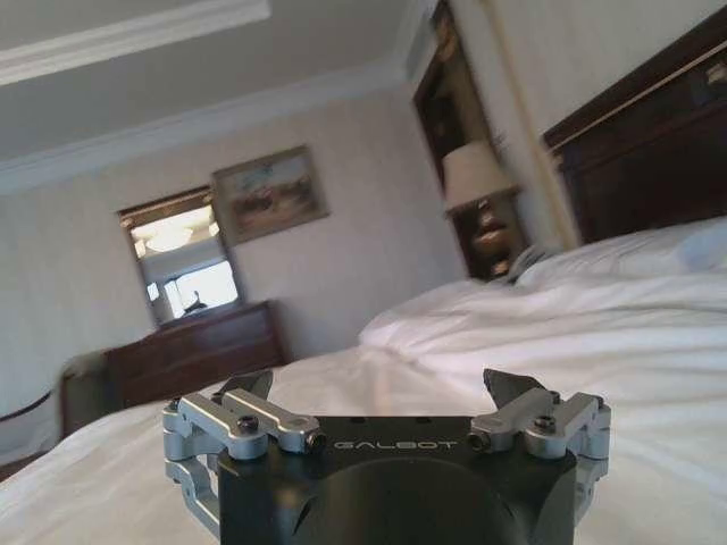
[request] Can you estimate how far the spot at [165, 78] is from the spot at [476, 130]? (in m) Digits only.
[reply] 2.04
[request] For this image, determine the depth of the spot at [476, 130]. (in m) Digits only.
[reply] 2.63
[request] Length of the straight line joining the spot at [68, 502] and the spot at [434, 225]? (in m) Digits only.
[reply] 3.23
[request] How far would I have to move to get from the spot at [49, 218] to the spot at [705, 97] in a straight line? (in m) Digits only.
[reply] 3.96
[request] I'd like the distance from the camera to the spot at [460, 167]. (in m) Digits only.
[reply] 2.32
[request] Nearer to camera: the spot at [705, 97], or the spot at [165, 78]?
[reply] spot at [705, 97]
